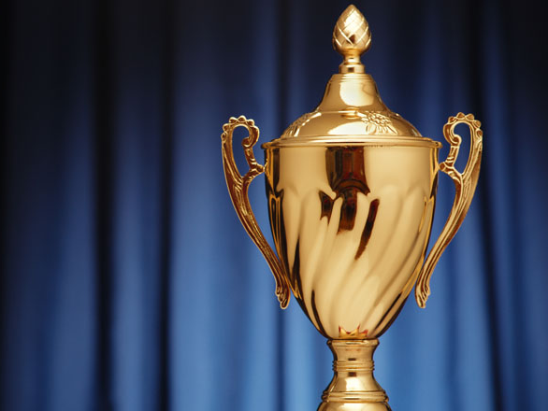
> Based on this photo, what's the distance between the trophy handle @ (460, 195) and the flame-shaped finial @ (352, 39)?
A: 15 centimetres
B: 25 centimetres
A: 15 centimetres
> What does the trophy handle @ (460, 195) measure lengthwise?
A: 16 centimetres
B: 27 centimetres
A: 16 centimetres
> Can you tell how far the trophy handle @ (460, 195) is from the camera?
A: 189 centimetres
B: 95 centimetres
B: 95 centimetres
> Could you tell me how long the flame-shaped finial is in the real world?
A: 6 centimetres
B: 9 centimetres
A: 6 centimetres
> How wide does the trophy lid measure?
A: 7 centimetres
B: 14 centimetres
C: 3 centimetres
B: 14 centimetres
